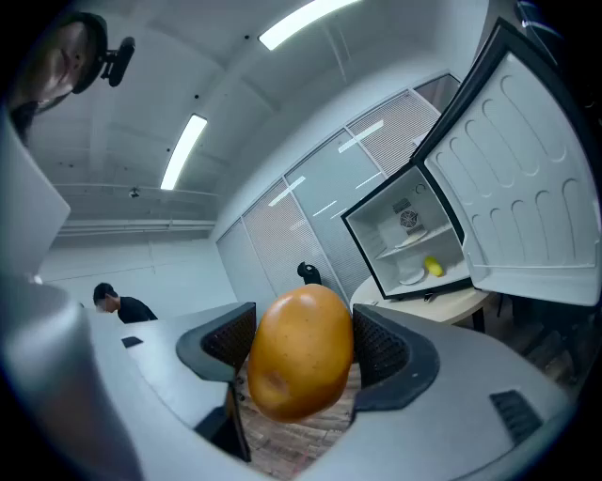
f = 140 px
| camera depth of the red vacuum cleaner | not in frame |
